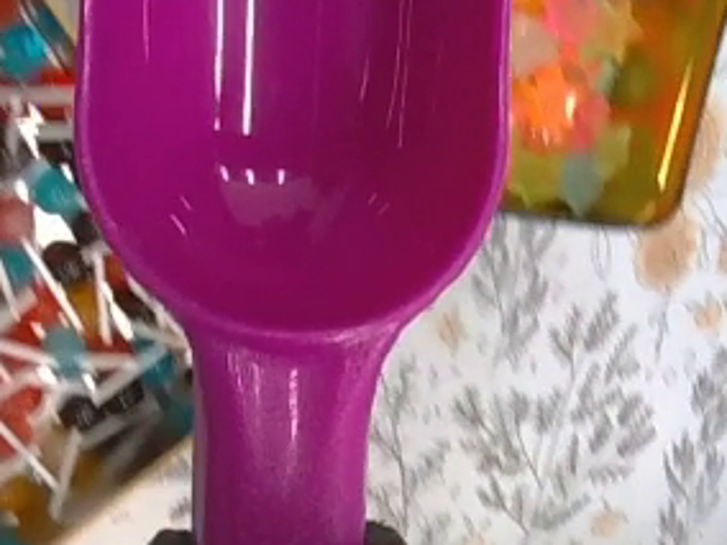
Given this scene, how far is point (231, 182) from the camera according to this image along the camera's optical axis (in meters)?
0.135

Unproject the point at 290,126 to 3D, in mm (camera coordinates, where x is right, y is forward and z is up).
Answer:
(-10, 137, 19)

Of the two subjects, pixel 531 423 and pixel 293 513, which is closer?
pixel 293 513

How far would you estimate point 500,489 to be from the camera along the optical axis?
0.407m

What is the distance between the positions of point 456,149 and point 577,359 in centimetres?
29.0

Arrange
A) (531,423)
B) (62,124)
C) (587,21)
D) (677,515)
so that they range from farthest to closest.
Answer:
(677,515) → (531,423) → (587,21) → (62,124)

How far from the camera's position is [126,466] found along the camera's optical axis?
0.313 meters

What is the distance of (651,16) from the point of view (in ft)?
1.193

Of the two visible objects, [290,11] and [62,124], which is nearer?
[290,11]

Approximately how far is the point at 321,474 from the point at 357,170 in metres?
0.040

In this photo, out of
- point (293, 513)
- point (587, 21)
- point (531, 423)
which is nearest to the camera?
point (293, 513)

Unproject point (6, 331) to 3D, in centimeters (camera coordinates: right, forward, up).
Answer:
(-10.5, 28.8, -1.7)

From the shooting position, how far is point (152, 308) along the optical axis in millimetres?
303

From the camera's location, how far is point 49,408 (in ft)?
0.983

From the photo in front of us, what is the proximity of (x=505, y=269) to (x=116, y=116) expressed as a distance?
26.9cm

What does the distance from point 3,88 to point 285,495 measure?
0.645ft

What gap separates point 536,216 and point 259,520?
236mm

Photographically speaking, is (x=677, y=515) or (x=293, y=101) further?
(x=677, y=515)

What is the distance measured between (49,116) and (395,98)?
177mm

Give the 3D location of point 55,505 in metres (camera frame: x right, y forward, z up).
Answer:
(-0.094, 0.296, -0.071)

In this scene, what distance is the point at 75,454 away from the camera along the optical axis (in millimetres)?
306

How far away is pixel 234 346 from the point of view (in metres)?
0.124

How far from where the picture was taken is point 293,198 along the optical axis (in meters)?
0.134
